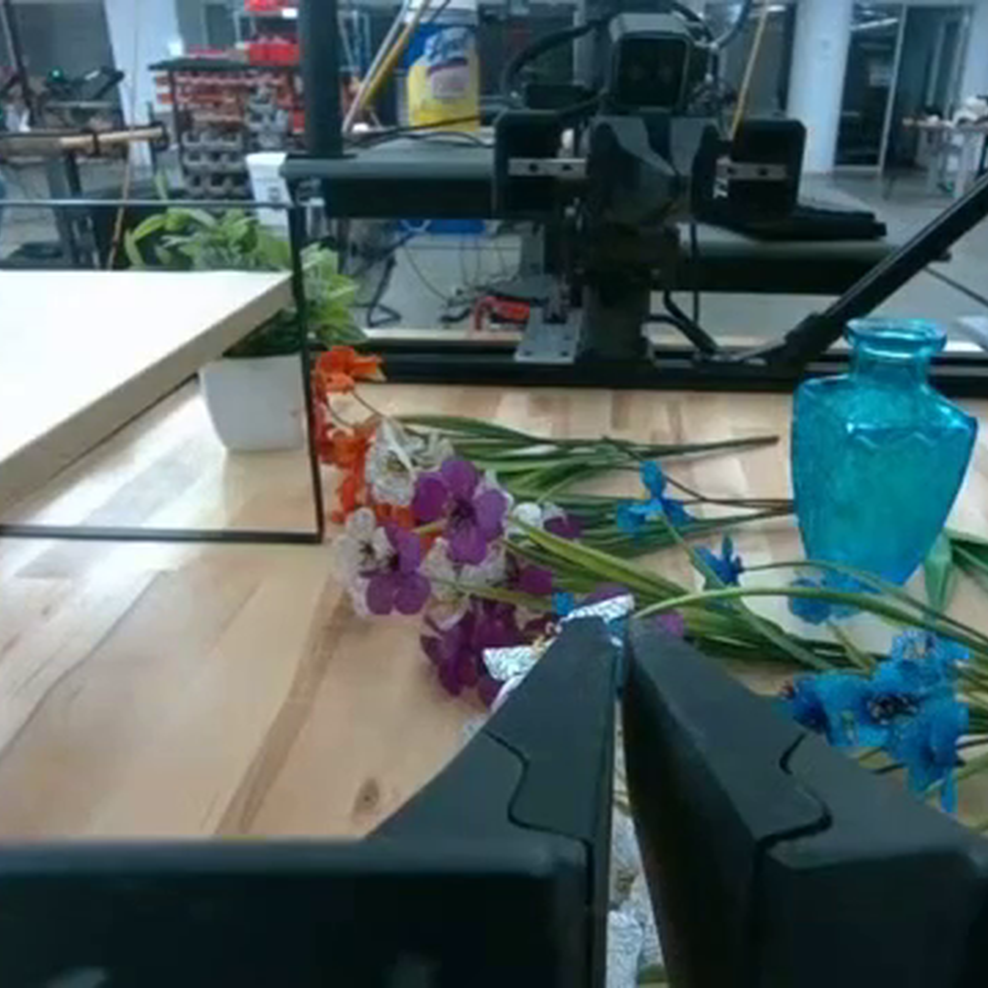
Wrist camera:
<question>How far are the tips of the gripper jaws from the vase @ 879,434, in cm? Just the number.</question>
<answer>34.3</answer>
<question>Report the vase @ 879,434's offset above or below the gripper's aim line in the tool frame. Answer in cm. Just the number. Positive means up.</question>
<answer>-5.6</answer>
